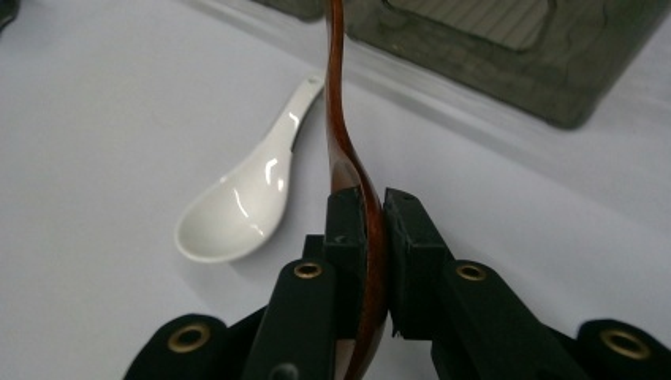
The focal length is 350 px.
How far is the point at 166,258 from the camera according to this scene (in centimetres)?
16.0

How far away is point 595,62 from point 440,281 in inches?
5.09

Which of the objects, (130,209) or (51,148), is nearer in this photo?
(130,209)

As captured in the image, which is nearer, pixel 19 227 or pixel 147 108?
pixel 19 227

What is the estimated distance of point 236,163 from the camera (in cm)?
18.4

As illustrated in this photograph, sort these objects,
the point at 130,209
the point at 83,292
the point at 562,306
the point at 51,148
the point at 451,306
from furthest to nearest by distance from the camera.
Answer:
the point at 51,148 → the point at 130,209 → the point at 83,292 → the point at 562,306 → the point at 451,306

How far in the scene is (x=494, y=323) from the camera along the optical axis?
2.16 inches

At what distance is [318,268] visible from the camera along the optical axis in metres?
0.068

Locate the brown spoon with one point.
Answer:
(344,133)

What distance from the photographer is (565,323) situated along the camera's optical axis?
124mm

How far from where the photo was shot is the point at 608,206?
14.4 centimetres

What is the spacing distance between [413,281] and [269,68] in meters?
0.187

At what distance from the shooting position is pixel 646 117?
6.46 inches

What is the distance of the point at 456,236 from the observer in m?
0.147

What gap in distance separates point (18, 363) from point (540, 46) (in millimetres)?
259

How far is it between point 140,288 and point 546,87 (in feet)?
0.681

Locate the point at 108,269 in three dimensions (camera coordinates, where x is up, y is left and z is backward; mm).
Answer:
(-38, 107, -161)

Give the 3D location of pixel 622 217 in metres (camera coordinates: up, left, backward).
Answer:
(-0.011, -0.118, -0.140)
